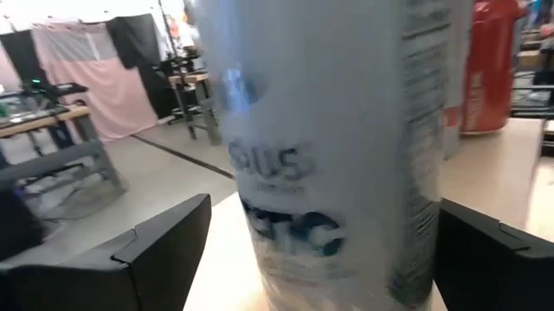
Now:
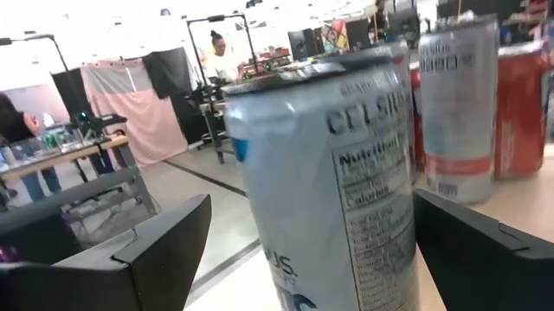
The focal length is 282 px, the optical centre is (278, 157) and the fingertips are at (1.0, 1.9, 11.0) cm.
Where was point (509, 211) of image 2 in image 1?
[472, 168]
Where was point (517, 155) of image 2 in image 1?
[482, 114]
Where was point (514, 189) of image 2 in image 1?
[477, 148]
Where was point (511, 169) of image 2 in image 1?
[475, 129]
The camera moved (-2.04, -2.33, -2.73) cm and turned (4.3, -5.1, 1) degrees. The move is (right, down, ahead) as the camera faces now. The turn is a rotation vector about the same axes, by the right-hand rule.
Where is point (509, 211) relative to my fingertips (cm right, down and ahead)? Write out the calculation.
Same point in image 1: (472, 168)
Lens distortion: small
With the camera's turn undone = (472, 168) rotated by (-4.3, 5.1, -1) degrees = (513, 187)
Shift in y = 187 − 211 = -24 px
Pixels from centre = 187 − 157 = 30 px
Depth = (focal length × move down − pixels from centre × move ahead) / shift = (282 × (-2.33) − 30 × (-2.73)) / (-24) = (-657.06 − (-81.9)) / (-24) = -575.16 / (-24) = 24.0 cm
Right of the camera ≈ 20.0 cm
Down from the camera ≈ 4.6 cm
Offset = (right, down, depth) − fingertips = (20.0, 4.6, 24.0) − (1.0, 1.9, 11.0) = (19.0, 2.7, 13.0) cm
Between the fingers? no
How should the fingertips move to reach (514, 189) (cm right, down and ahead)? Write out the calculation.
Same point in image 1: (477, 148)
Lens distortion: small
With the camera's turn undone = (477, 148) rotated by (-4.3, 5.1, -1) degrees = (517, 165)
Shift in y = 165 − 189 = -24 px
Pixels from centre = 165 − 157 = 8 px
Depth = (focal length × move down − pixels from centre × move ahead) / shift = (282 × (-2.33) − 8 × (-2.73)) / (-24) = (-657.06 − (-21.84)) / (-24) = -635.22 / (-24) = 26.5 cm
Right of the camera ≈ 22.5 cm
Down from the camera ≈ 3.0 cm
Offset = (right, down, depth) − fingertips = (22.5, 3.0, 26.5) − (1.0, 1.9, 11.0) = (21.5, 1.1, 15.5) cm
Between the fingers? no
